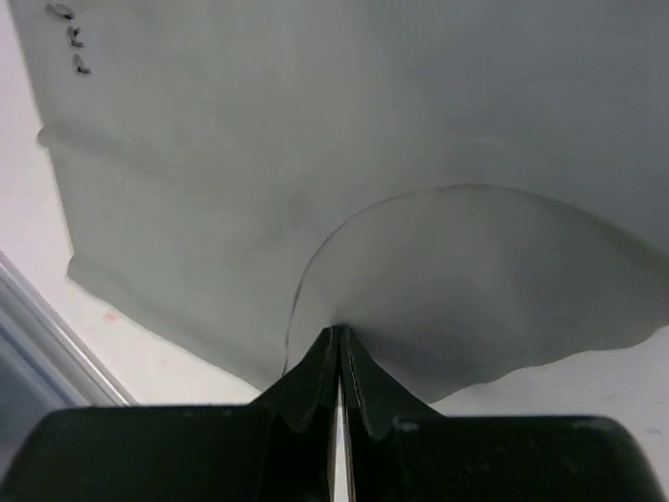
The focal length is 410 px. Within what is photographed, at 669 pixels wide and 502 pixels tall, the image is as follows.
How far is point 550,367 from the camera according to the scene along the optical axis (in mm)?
127

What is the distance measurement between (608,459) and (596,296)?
95mm

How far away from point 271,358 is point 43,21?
148 millimetres

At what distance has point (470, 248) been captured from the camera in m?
0.118

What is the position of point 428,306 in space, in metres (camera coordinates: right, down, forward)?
(0.027, 0.016, 0.133)

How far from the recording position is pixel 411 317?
137 millimetres

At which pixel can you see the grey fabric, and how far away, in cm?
[361, 282], 13.8 cm

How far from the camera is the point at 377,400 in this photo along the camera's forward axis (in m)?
0.083

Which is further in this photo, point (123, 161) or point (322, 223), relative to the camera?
point (123, 161)

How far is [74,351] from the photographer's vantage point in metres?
0.246

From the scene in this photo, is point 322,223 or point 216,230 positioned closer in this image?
point 322,223

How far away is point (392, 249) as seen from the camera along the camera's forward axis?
0.419 ft

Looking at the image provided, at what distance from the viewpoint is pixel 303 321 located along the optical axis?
15.8cm

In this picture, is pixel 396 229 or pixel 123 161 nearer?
pixel 396 229

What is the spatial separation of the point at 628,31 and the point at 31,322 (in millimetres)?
309

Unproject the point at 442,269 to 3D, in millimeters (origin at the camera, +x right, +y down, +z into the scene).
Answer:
(30, 3, 124)

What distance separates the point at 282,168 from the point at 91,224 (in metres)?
0.107

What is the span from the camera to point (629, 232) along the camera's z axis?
100mm
